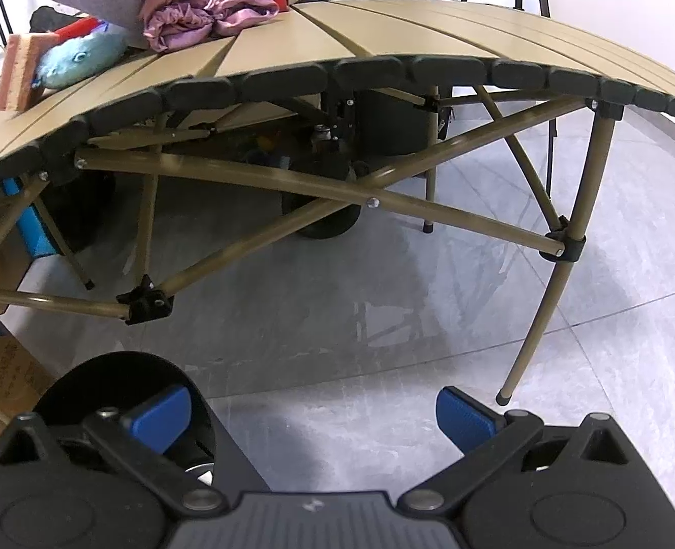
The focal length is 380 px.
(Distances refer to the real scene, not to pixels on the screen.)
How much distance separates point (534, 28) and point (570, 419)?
0.542 meters

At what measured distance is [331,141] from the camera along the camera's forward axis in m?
0.726

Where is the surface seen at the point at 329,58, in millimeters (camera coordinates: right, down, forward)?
(-2, -78, 121)

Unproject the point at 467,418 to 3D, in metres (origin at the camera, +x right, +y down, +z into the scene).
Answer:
(0.041, 0.044, 0.106)

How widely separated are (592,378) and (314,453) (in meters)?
0.489

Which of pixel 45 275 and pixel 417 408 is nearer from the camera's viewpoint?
pixel 417 408

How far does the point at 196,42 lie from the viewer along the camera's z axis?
0.245 meters

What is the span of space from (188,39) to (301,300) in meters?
0.535

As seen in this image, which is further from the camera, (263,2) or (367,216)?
(367,216)

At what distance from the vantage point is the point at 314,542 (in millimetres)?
44

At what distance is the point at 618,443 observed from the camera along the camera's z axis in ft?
0.217

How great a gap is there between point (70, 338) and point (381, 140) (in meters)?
0.881

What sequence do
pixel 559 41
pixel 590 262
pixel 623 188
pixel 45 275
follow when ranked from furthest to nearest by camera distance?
pixel 623 188
pixel 45 275
pixel 590 262
pixel 559 41

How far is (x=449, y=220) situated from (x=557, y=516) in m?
0.247

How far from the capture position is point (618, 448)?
0.065m

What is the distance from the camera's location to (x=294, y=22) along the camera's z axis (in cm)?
25.1

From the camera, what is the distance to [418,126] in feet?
2.927

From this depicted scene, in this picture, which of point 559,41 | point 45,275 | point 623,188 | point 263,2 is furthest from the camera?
point 623,188

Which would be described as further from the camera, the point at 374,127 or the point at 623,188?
the point at 623,188

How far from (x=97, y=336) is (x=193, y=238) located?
1.104 ft

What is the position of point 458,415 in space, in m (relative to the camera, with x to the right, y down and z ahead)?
(0.040, 0.045, 0.113)

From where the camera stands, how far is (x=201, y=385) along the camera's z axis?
591 mm

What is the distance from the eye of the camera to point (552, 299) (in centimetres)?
36.7
